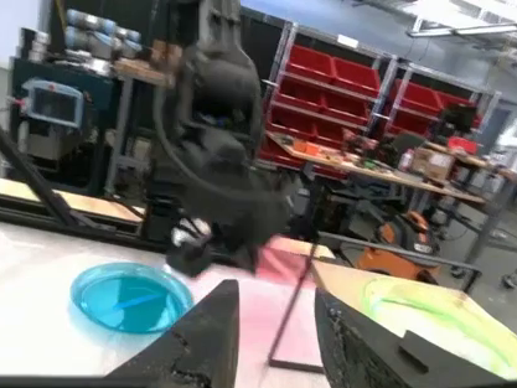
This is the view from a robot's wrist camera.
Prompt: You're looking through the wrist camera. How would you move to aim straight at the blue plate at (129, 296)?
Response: 14.4 cm to the left and 21.5 cm down.

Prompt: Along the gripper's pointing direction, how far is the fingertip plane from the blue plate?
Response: 36.1 cm.

